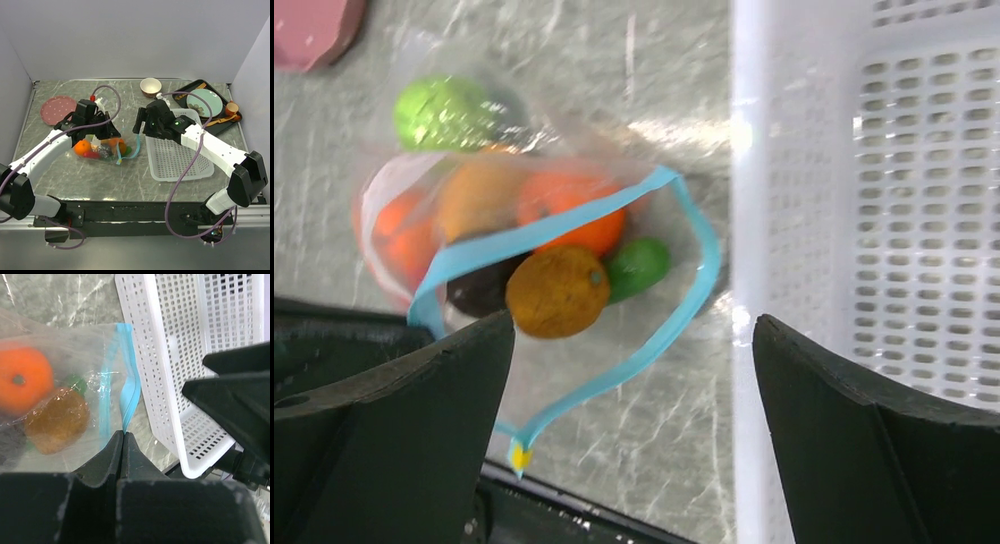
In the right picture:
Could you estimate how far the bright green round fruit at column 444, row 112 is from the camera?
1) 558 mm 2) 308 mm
2) 308 mm
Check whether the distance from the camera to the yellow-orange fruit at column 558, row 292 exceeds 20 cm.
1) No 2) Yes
2) Yes
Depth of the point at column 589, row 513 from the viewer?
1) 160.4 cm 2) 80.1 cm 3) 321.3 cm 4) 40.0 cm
4) 40.0 cm
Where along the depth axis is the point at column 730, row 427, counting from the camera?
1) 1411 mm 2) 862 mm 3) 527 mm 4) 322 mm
4) 322 mm
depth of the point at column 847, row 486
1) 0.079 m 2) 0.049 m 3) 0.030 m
1) 0.079 m
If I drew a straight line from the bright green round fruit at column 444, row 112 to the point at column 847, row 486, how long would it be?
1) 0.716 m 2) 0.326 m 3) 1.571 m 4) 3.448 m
2) 0.326 m
